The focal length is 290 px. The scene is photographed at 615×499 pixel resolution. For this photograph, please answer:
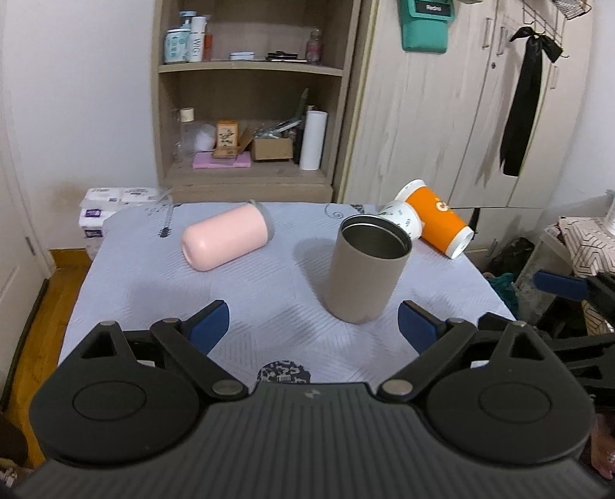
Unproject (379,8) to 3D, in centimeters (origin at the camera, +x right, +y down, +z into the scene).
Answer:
(16.7, -56.2, 48.4)

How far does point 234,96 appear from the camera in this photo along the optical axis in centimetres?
86.3

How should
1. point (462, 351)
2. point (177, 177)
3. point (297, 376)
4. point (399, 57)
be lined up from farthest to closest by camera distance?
point (177, 177)
point (399, 57)
point (297, 376)
point (462, 351)

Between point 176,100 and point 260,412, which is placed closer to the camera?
point 260,412

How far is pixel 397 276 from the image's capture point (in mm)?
289

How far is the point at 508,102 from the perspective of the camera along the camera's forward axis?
68.5cm

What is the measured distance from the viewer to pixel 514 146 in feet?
2.213

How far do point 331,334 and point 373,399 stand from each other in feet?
0.863

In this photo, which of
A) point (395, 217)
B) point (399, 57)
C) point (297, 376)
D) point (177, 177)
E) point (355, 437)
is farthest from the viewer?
point (177, 177)

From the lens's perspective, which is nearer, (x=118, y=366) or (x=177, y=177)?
(x=118, y=366)

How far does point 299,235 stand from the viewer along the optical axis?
17.75 inches

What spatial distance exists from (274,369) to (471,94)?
2.827ft

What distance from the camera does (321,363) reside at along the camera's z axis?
0.281 meters

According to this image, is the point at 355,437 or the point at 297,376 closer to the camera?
the point at 355,437

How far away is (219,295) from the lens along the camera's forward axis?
334 millimetres

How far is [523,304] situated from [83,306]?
4.215ft

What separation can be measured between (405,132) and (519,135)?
37.8 cm

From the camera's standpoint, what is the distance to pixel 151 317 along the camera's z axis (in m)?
0.289

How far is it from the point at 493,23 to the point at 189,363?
0.994 meters

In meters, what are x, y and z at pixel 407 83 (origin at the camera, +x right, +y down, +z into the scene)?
(0.255, -0.423, 0.621)

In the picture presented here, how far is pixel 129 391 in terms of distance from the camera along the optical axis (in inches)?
2.07

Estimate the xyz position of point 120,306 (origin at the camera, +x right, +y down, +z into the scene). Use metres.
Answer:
(-0.223, 0.071, 0.290)

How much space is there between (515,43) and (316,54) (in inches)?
26.62
